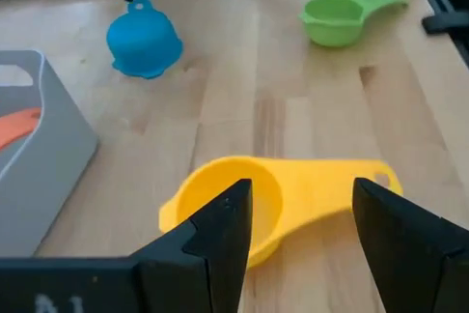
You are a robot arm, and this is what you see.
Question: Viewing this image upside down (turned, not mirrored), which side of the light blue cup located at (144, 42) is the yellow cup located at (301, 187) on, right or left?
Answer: left

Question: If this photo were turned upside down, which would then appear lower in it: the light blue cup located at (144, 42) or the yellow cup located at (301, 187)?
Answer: the light blue cup

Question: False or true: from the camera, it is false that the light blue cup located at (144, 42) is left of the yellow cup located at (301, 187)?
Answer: false

